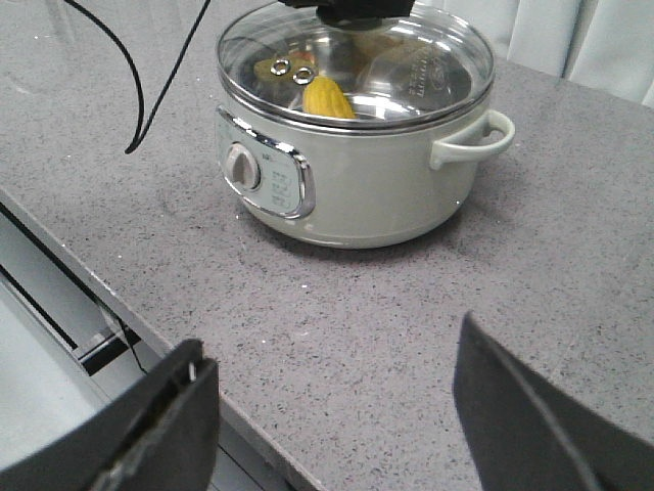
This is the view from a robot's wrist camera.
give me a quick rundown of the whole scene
A pale cooker-style pot with a dial on its front and a side handle sits on a speckled grey surface. A clear lid is over it, with something yellow visible below the glass, and a dark object is at the lid's top. Blurry dark gripper fingers show at the bottom of the frame, and a black cable hangs at the upper left.
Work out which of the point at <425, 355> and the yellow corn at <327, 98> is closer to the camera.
point at <425, 355>
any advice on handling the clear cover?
Grip gently and keep it level; it looks like glass
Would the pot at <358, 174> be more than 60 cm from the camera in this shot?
Nope.
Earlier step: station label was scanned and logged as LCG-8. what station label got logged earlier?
LCG-8
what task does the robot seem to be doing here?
Putting on or lifting off the pot's lid
